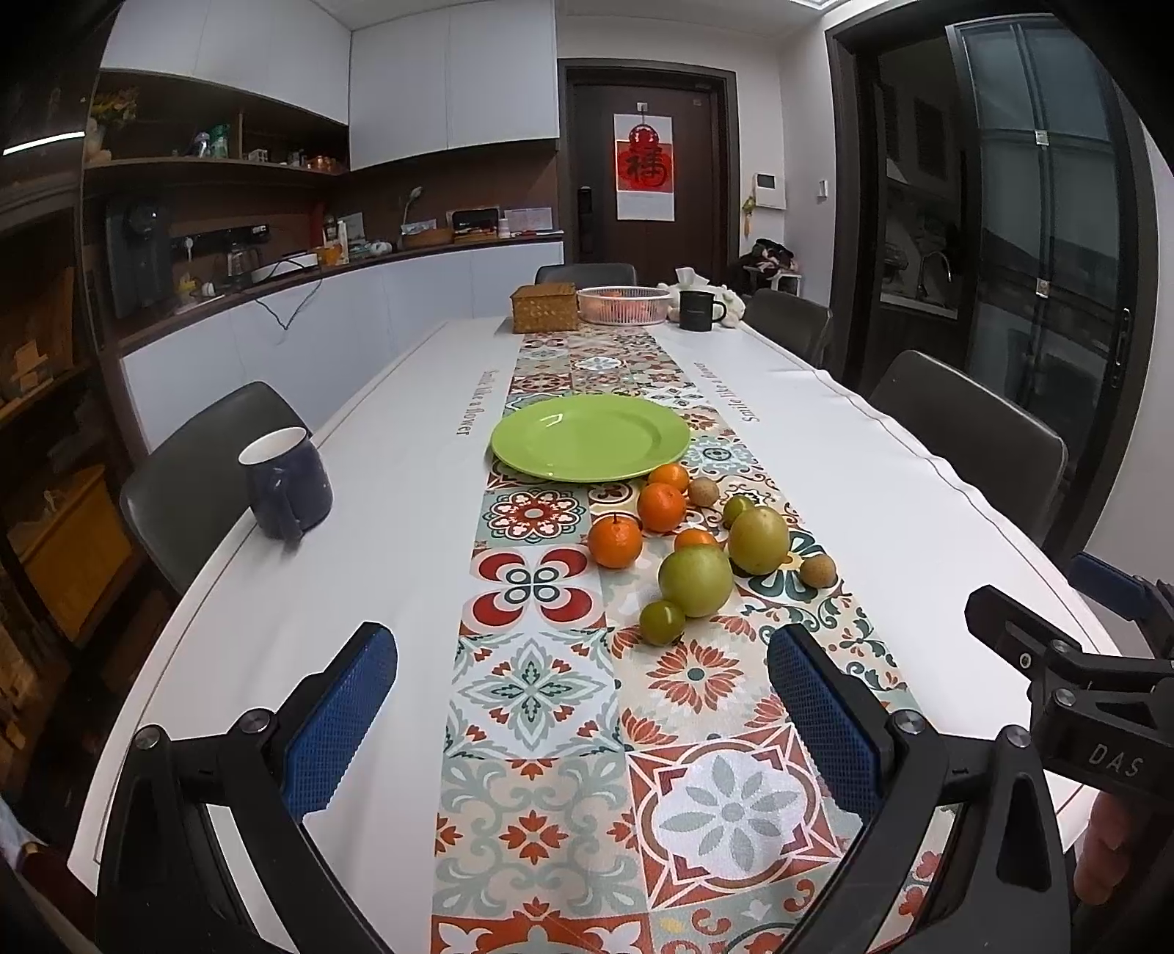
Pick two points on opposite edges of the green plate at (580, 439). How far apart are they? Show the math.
Physical span ≈ 21.7 cm
Opposite edges: (491, 438), (689, 438)
Span in the image = 689 - 491 = 198 px
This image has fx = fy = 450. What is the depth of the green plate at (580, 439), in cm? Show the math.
Distance from the camera = focal length × physical span / span in the image = 450 × 21.7 / 198 = 49.3 cm
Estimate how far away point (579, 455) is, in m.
0.48
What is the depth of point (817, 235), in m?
1.74
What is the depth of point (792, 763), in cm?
19.4
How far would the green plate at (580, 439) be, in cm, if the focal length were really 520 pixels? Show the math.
Distance from the camera = focal length × physical span / span in the image = 520 × 21.7 / 198 = 57.0 cm
